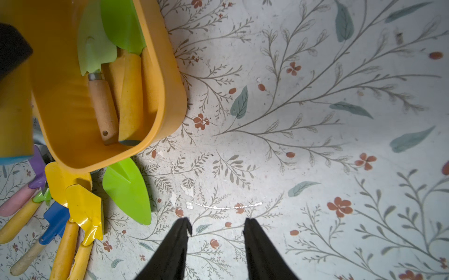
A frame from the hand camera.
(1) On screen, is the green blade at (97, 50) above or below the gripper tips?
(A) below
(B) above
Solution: (B)
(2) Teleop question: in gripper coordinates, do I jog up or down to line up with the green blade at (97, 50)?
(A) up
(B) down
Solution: (A)
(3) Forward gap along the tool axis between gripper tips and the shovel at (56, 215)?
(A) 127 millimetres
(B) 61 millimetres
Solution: (A)
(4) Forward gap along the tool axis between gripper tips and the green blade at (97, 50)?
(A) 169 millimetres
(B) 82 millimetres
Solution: (A)
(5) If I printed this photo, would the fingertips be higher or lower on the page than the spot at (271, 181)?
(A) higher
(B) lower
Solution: (B)
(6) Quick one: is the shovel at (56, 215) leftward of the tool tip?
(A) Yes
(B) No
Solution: (A)
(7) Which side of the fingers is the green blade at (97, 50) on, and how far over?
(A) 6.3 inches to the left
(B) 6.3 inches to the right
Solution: (A)
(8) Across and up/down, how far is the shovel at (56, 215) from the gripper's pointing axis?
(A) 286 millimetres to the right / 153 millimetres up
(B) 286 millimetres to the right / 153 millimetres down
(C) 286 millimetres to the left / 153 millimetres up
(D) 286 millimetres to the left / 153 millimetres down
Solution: (D)
